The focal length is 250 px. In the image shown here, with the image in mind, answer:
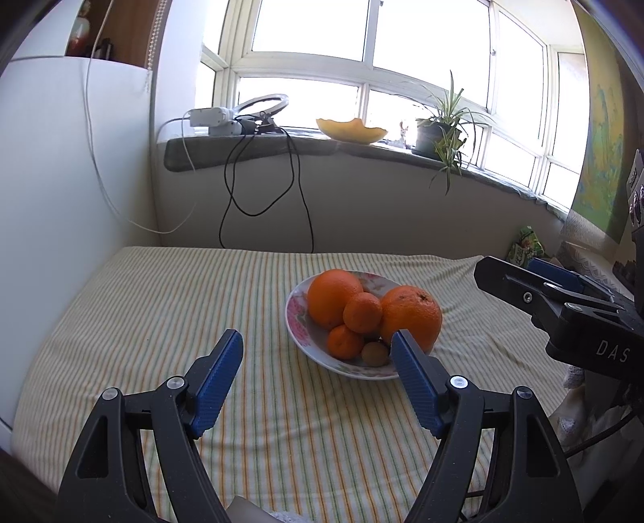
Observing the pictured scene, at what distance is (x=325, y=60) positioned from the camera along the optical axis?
3.050 feet

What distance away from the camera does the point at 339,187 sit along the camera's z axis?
1.870 feet

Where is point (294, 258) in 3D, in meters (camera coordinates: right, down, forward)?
(-0.040, -0.015, 0.421)

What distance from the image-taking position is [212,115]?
474 millimetres

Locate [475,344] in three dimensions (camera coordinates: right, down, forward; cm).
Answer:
(21.5, 10.5, 27.5)

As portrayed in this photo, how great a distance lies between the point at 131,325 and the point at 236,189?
39.2 centimetres

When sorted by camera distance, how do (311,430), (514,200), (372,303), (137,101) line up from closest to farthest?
(311,430)
(372,303)
(137,101)
(514,200)

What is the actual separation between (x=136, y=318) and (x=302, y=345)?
0.222 metres

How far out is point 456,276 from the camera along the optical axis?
42.0cm

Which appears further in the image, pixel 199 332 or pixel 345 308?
pixel 199 332

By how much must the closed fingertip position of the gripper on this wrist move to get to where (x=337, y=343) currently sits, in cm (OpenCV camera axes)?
(2.0, 4.0, 10.5)

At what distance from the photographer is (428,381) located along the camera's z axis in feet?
0.245

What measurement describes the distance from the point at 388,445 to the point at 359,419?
0.037m

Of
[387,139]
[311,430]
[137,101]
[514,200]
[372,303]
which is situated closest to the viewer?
[311,430]

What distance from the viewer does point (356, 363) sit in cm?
23.2

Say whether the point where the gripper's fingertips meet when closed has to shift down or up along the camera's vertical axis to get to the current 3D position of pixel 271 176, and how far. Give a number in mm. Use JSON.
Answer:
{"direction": "up", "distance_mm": 242}

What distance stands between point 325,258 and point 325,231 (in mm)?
216

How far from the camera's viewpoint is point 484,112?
1.108 m

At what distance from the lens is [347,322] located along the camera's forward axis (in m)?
0.229

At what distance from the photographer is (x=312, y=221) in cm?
61.5

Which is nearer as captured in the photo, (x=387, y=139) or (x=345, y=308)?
(x=345, y=308)

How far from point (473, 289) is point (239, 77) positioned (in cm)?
134.9

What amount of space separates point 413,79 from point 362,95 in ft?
1.089

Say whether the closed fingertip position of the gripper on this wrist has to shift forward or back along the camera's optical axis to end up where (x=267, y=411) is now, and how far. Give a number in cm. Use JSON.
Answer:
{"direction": "forward", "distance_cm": 5.9}

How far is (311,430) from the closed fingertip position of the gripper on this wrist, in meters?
0.115

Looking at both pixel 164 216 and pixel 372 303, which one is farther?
pixel 164 216

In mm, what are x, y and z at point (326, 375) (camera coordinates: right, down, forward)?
(9, 109, 233)
